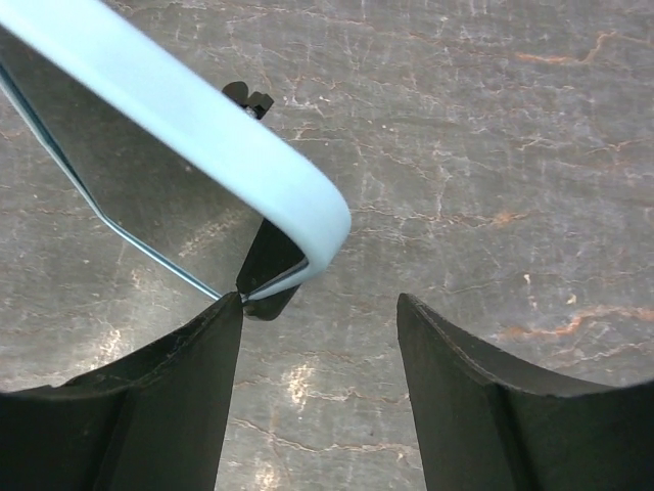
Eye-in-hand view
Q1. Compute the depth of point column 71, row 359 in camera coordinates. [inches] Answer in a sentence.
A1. Point column 71, row 359 lies at roughly 11.3 inches from the camera.

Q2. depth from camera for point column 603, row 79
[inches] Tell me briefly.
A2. Point column 603, row 79 sits 15.9 inches from the camera.

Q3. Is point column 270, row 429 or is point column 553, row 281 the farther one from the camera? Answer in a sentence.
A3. Comparing point column 270, row 429 with point column 553, row 281, the object at greater depth is point column 553, row 281.

